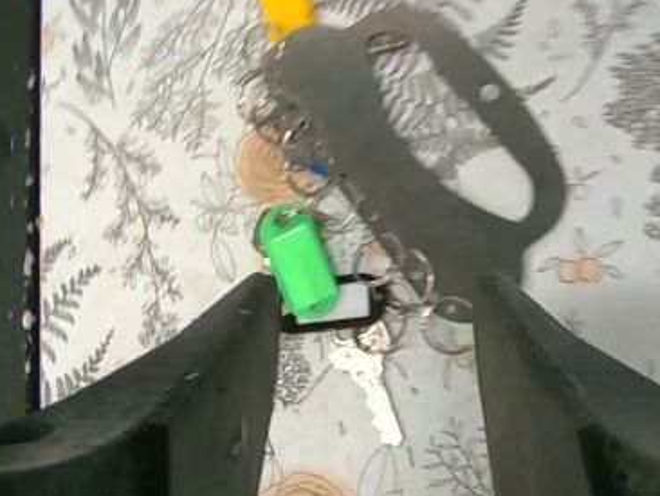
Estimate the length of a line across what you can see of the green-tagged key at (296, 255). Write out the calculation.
Physical size ≈ 4.9 cm
Edge pixels: (275, 209), (323, 314)
Apparent size = √((323 − 275)² + (314 − 209)²) = 115 px
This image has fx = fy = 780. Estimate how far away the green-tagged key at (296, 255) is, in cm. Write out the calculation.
Depth = focal length × physical size ÷ apparent size = 780 × 4.9 ÷ 115 = 33.2 cm
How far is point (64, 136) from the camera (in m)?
0.359
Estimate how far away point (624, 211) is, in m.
0.306
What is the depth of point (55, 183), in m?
0.353
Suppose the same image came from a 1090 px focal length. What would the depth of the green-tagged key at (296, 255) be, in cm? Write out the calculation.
Depth = focal length × physical size ÷ apparent size = 1090 × 4.9 ÷ 115 = 46.4 cm
